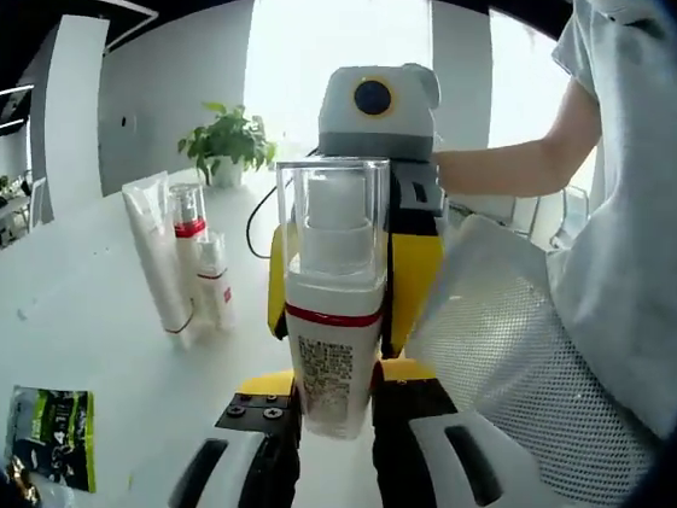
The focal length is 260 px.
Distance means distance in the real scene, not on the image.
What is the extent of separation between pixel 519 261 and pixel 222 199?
0.808m

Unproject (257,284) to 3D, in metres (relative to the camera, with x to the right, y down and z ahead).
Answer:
(-0.122, 0.047, 0.375)

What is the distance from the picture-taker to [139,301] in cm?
28.7

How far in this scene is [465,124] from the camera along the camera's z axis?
1.960 metres

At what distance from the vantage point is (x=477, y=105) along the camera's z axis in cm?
184.1

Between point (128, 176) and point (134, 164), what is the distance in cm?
20.1

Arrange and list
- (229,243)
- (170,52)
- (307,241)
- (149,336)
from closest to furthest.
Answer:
1. (307,241)
2. (149,336)
3. (229,243)
4. (170,52)

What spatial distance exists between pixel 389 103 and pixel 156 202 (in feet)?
0.662

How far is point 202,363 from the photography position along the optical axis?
0.226m

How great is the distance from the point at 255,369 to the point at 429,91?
0.953 ft

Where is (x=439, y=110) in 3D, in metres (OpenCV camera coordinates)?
(0.958, -1.310, 1.966)

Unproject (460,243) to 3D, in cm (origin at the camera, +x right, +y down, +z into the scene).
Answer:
(15.0, -1.2, 29.0)

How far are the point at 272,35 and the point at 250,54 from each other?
0.295 m

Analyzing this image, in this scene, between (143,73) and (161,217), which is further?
(143,73)

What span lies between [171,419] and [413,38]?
9.311 feet

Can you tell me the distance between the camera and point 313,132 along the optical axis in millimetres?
2188

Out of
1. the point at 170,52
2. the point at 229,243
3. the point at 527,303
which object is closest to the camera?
the point at 527,303

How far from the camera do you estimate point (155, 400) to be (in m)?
0.169

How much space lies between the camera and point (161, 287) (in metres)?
0.193

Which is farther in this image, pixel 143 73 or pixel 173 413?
pixel 143 73

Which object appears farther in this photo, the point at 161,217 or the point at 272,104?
the point at 272,104

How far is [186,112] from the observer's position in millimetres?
2044

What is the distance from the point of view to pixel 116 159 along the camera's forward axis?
2177 mm
